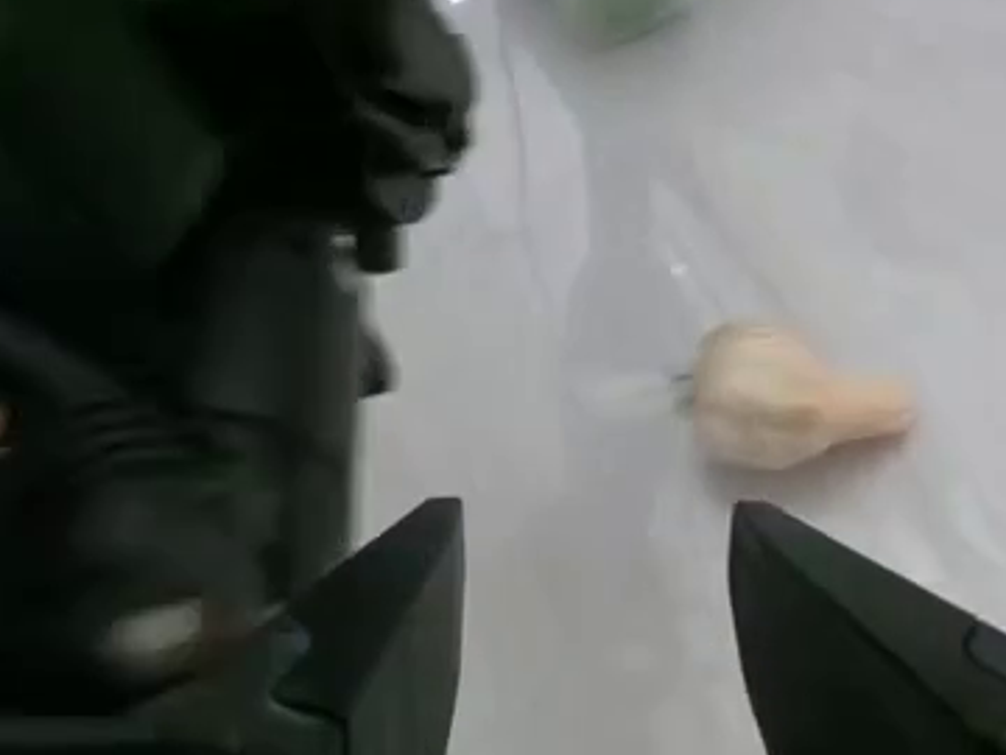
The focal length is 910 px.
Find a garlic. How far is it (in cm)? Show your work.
Pixel: (778, 409)
Endpoints: (803, 345), (803, 459)
Apparent size = 459 - 345 = 114 px
Actual size ≈ 3.2 cm
Depth = focal length * actual size / apparent size = 910 * 3.2 / 114 = 25.5 cm
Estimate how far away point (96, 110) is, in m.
0.115
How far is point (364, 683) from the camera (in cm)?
6.2
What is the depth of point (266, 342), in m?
0.141
